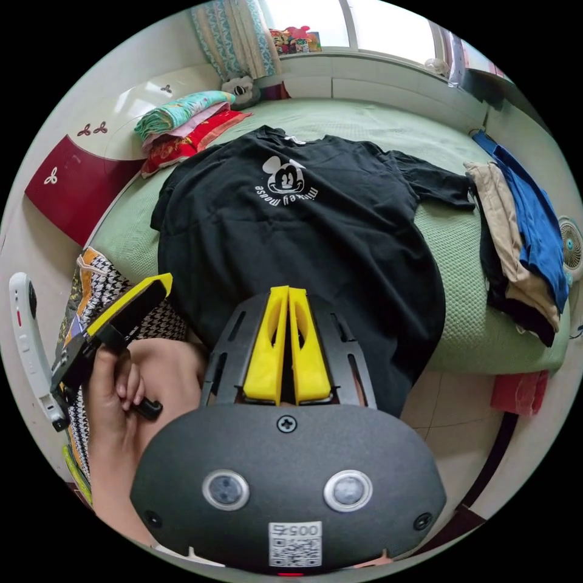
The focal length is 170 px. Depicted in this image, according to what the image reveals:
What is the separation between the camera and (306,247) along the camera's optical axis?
24.7 centimetres

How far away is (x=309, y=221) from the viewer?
0.259 meters

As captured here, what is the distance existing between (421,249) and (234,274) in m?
0.279

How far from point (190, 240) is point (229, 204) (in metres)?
0.101

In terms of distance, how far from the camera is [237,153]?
329 millimetres

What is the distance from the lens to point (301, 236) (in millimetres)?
254

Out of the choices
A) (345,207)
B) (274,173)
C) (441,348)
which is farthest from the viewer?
(274,173)

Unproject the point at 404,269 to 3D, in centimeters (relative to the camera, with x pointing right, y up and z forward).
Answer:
(15.2, 3.5, 20.5)

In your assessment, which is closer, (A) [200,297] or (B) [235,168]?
(A) [200,297]

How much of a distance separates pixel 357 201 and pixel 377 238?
8.3 centimetres

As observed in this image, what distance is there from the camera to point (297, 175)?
285 millimetres

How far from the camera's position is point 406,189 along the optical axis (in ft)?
0.838

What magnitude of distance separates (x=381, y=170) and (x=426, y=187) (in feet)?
0.355

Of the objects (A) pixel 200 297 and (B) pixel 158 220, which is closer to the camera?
(A) pixel 200 297

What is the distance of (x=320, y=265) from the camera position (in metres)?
0.234

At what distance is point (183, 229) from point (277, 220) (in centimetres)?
19.8

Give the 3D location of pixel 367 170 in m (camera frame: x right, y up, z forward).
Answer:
(0.159, 0.271, 0.293)

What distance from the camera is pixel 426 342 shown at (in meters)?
0.183

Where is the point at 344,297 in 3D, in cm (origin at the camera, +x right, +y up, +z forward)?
(6.5, -0.3, 21.3)

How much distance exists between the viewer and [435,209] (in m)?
0.237

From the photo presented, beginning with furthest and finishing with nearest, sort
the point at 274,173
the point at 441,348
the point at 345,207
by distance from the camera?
the point at 274,173, the point at 345,207, the point at 441,348

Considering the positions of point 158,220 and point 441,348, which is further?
point 158,220

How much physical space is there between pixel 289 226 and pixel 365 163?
26.2cm
